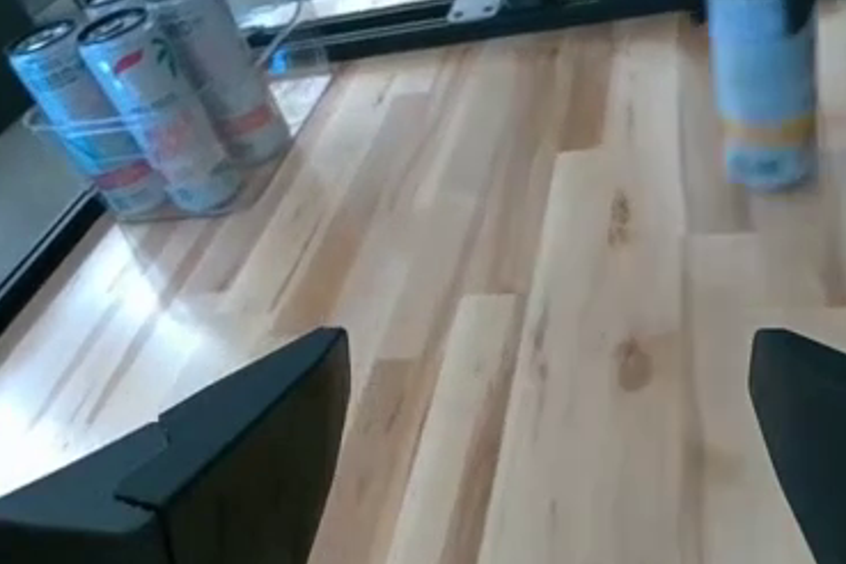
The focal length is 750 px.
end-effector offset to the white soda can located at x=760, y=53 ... 130 millimeters right, 12 millimeters up and 307 millimeters forward
